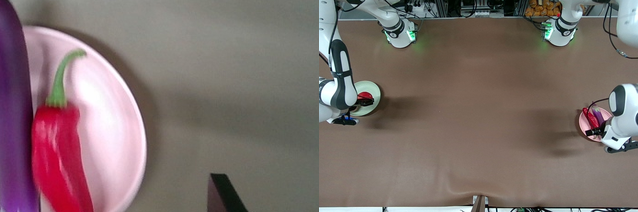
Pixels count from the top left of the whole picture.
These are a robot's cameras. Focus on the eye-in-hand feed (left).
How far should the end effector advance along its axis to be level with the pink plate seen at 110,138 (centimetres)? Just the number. 15.0
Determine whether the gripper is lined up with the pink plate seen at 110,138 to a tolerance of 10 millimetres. No
